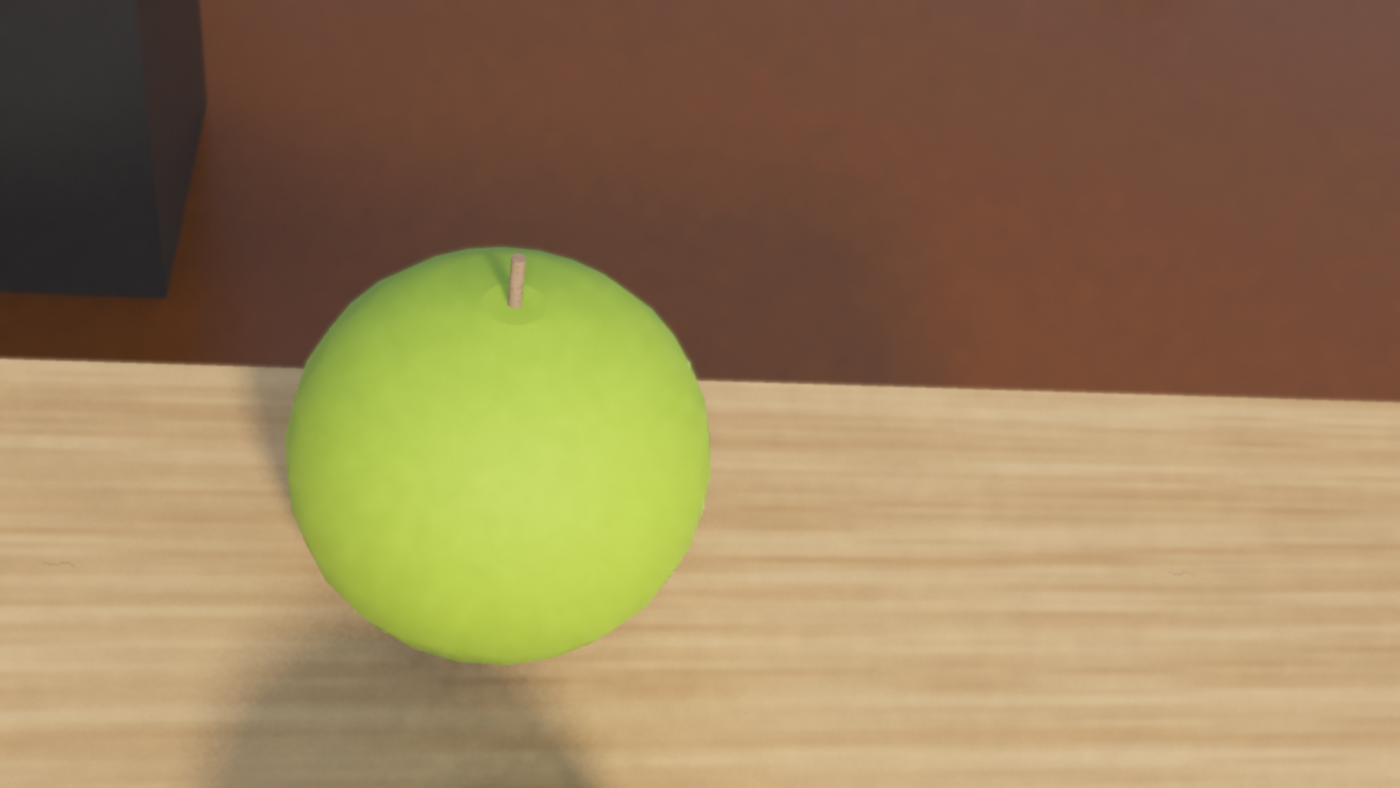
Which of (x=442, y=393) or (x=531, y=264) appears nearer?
(x=442, y=393)

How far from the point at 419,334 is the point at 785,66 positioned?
180.5 cm

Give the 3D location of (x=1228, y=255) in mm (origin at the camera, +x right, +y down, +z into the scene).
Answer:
(623, -163, 1840)

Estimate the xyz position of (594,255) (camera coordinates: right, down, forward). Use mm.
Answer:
(-112, -147, 1661)

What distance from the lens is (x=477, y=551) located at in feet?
0.858

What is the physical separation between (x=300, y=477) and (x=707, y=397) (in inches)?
4.85

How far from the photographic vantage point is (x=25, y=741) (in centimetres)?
27.9

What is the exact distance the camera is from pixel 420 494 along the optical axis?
0.260m

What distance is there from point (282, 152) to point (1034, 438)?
1.467 meters

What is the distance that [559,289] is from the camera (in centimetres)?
28.1

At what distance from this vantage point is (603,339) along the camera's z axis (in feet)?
0.900

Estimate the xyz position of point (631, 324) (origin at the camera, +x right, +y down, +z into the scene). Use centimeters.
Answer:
(-1.2, -1.3, 28.2)

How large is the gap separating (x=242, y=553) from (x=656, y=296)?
131.4 cm

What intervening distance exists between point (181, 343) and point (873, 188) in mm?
807

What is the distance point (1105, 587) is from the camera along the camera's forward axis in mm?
347

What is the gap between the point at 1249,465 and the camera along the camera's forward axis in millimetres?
386

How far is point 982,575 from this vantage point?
0.344 metres

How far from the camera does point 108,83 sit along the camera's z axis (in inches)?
52.91

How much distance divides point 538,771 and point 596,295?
8.9cm
